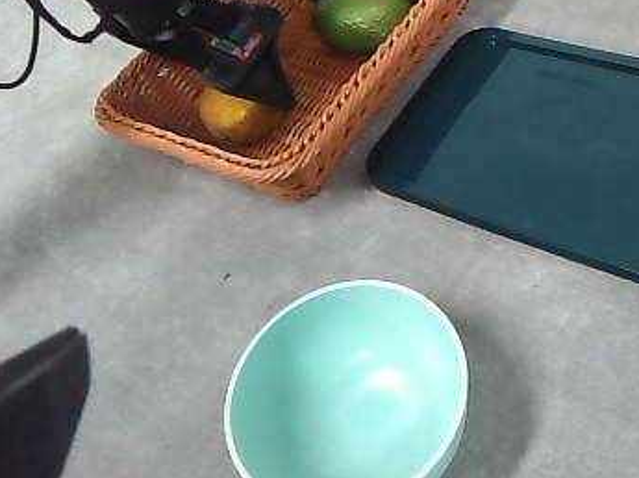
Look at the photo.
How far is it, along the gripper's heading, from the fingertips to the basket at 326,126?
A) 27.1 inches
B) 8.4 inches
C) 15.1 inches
C) 15.1 inches

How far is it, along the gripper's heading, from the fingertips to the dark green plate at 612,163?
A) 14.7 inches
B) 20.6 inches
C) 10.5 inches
A) 14.7 inches

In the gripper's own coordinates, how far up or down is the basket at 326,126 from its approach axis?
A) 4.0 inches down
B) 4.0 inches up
A) 4.0 inches down

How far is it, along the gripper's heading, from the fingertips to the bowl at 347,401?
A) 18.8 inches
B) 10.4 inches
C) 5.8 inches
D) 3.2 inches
B) 10.4 inches

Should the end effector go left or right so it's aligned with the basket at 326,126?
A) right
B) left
B) left

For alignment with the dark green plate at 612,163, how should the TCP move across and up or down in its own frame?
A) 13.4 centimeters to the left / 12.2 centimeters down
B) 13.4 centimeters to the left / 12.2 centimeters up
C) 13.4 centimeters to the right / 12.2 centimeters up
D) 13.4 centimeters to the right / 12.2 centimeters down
D) 13.4 centimeters to the right / 12.2 centimeters down

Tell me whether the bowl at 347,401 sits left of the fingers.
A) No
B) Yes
B) Yes

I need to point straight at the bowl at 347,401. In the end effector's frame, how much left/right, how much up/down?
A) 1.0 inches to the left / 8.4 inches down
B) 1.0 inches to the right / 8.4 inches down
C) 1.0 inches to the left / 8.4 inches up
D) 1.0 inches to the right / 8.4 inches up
A) 1.0 inches to the left / 8.4 inches down

